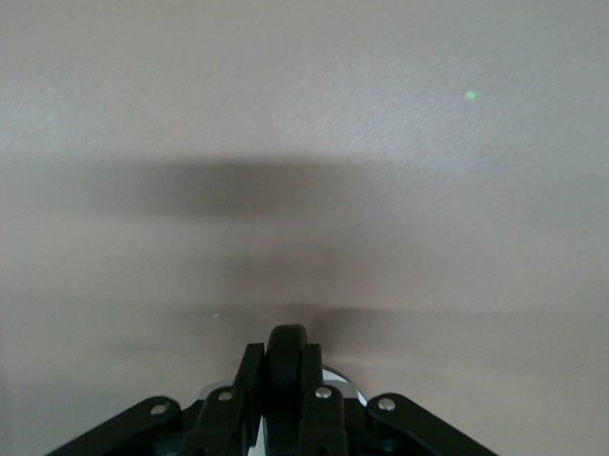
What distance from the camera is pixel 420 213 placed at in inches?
7.77

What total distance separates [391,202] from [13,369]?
247 mm

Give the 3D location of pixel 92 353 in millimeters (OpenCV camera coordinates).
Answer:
(-127, 75, 224)

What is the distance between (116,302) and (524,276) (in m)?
0.230

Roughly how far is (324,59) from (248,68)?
3.8 centimetres

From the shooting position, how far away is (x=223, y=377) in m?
0.221

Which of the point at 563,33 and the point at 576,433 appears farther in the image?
the point at 576,433

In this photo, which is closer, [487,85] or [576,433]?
[487,85]

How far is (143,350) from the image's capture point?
22.1cm

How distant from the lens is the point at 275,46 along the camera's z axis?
0.612ft

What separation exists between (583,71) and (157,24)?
8.37 inches

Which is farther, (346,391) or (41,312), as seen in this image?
(41,312)

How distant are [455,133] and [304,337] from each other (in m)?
0.126

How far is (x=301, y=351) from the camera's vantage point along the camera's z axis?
153 mm

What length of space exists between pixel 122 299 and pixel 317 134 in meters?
0.146

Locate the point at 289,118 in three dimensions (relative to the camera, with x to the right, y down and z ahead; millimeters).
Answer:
(-8, -56, 193)

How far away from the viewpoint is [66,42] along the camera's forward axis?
0.630 ft

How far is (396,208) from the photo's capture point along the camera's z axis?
0.648 ft

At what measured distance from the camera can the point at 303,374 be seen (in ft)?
0.435

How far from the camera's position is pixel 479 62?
0.182 m

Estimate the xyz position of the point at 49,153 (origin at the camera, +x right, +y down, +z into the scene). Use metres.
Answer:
(-0.139, -0.041, 0.203)
